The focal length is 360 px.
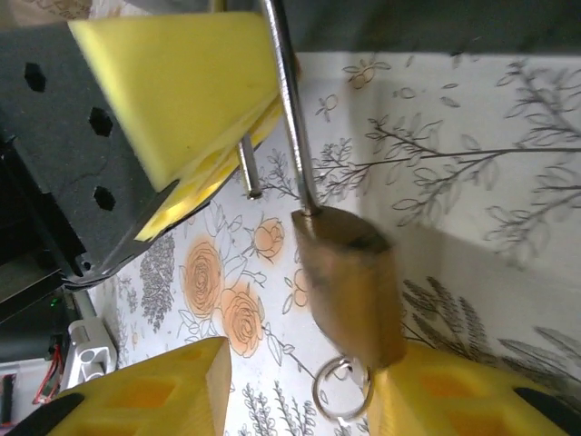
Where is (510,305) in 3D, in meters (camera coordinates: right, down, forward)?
(0.048, 0.020, 0.078)

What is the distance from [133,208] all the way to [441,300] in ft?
0.252

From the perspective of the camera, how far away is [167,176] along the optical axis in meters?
0.071

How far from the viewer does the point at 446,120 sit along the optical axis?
0.094 m

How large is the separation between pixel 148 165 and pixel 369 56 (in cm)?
8.2

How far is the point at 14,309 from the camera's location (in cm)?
9.9

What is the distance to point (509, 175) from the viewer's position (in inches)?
3.18

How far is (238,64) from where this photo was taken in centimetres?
7.2

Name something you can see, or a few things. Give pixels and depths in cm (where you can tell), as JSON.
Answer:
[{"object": "padlock", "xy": [349, 282]}, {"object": "cloth", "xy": [508, 182], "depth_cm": 8.1}]

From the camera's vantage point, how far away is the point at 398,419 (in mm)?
67

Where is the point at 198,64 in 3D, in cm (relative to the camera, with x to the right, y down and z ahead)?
(-1.9, -3.0, 7.0)

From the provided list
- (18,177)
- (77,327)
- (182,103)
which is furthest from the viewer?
(77,327)

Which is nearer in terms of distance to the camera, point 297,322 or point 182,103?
point 182,103

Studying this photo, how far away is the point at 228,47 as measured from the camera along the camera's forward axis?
7.1 cm

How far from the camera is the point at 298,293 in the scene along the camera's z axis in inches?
5.06

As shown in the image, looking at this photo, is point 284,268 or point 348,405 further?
point 284,268

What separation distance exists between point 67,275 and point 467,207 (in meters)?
0.110

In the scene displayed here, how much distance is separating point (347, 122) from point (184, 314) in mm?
136
